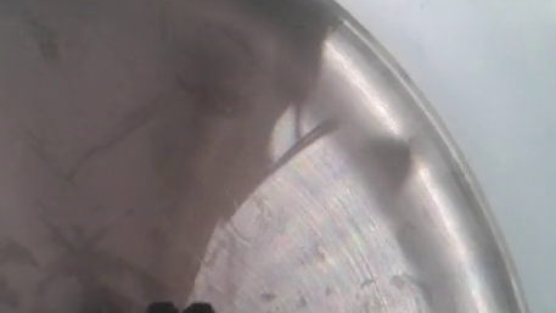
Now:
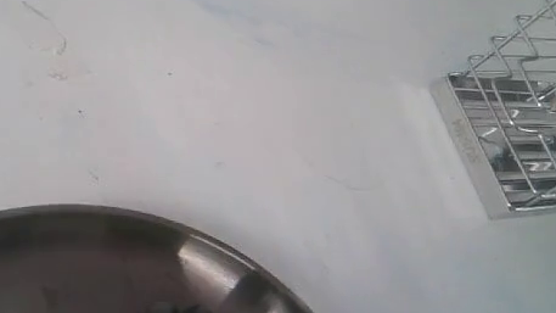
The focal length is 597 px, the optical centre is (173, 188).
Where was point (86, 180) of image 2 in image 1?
out of view
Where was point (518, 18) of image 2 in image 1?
out of view
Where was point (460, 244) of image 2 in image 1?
out of view
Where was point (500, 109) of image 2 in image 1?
out of view
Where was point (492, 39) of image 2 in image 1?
out of view
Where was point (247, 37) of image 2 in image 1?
out of view
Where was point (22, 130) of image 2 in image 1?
out of view
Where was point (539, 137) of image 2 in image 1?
out of view
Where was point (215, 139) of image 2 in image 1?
out of view
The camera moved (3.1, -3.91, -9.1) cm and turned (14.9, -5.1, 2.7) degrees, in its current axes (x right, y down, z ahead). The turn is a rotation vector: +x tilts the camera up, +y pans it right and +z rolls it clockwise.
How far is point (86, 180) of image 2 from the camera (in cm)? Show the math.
Match in image 1: out of view, so can't triangulate
Depth ≈ 28.0 cm
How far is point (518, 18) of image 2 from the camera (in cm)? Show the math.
Match in image 1: out of view, so can't triangulate
Depth ≈ 54.6 cm
